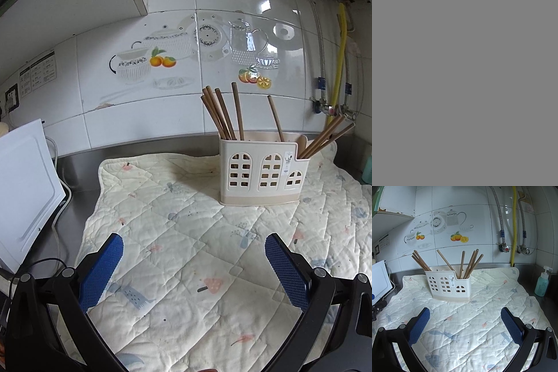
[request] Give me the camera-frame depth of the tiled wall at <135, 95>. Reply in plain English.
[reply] 0.396 m or so.
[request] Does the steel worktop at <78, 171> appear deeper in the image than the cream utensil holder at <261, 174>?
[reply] yes
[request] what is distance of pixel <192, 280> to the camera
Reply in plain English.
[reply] 0.224 m, roughly.
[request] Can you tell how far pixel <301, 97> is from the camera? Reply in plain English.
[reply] I'd say 0.408 m.
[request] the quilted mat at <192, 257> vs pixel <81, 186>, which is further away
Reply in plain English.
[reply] It would be pixel <81, 186>.
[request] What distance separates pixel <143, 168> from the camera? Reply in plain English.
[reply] Its depth is about 0.457 m.
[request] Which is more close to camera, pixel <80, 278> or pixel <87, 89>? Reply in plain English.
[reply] Pixel <80, 278> is in front.
